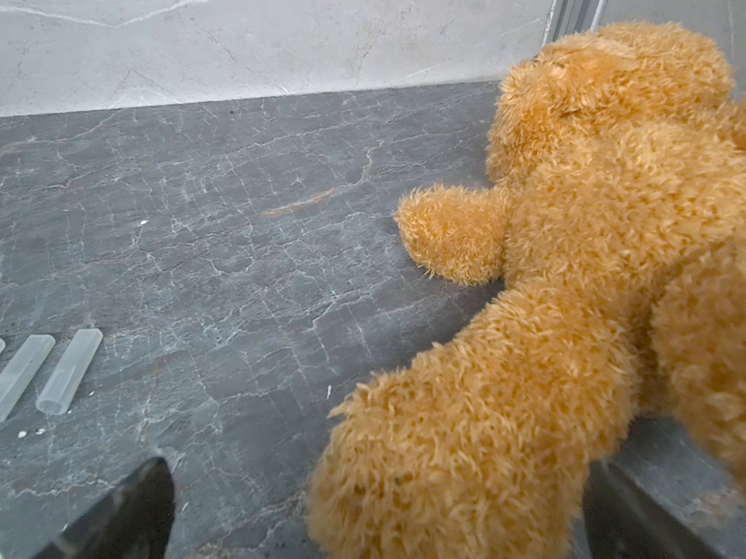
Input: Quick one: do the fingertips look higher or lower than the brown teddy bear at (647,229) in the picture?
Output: In the picture, the fingertips appear lower than the brown teddy bear at (647,229).
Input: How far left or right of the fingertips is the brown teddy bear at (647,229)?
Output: Maybe 10.2cm to the right.
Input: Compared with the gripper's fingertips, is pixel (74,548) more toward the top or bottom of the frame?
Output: Pixel (74,548) is closer to the bottom edge than the gripper's fingertips.
